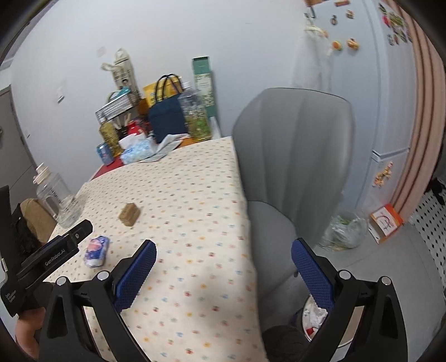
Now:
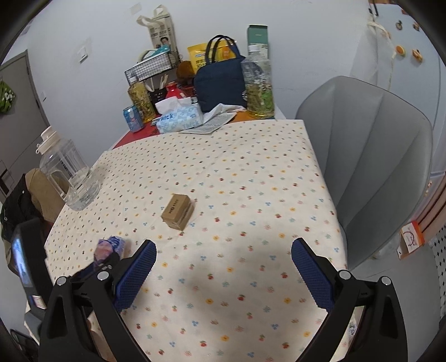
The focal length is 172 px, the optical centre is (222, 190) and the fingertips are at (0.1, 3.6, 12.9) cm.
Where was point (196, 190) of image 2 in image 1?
[143, 201]
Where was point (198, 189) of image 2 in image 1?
[145, 200]
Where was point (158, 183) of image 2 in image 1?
[121, 200]
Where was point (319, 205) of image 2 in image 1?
[224, 197]
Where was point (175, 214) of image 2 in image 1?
[126, 214]
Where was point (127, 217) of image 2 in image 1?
[101, 225]
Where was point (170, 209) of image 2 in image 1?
[123, 212]
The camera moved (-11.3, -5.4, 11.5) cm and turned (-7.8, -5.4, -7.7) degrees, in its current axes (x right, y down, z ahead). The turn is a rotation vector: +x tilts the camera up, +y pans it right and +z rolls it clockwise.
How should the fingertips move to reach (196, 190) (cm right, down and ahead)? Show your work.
Same point in image 1: (143, 201)
Lens distortion: too large to triangulate
Depth ≈ 30.4 cm
Right of the camera = (x − centre x) × depth ÷ focal length = (196 − 222) × 30.4 ÷ 172 = -4.6 cm
Down from the camera = (y − centre y) × depth ÷ focal length = (190 − 190) × 30.4 ÷ 172 = 0.0 cm
Offset = (right, down, depth) − fingertips = (-4.6, 0.0, 30.4) − (0.1, 3.6, 12.9) = (-4.7, -3.6, 17.5) cm
Between the fingers? no
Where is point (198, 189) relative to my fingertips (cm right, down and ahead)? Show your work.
Same point in image 1: (145, 200)
Lens distortion: too large to triangulate
Depth ≈ 30.7 cm
Right of the camera = (x − centre x) × depth ÷ focal length = (198 − 222) × 30.7 ÷ 172 = -4.3 cm
Down from the camera = (y − centre y) × depth ÷ focal length = (189 − 190) × 30.7 ÷ 172 = -0.2 cm
Offset = (right, down, depth) − fingertips = (-4.3, -0.2, 30.7) − (0.1, 3.6, 12.9) = (-4.4, -3.8, 17.8) cm
Between the fingers? no
